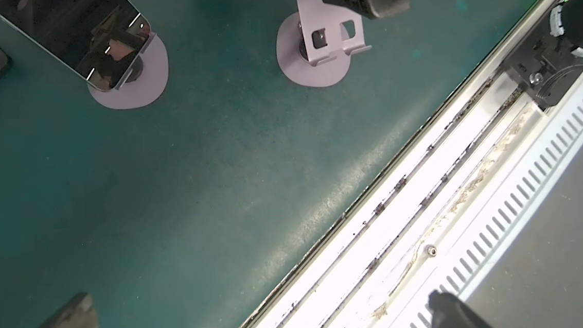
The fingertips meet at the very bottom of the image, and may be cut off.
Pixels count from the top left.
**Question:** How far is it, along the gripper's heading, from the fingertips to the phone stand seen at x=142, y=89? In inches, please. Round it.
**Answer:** 11 inches.

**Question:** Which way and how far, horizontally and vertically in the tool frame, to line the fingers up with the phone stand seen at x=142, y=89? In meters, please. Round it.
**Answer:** Left 0.12 meters / down 0.05 meters.

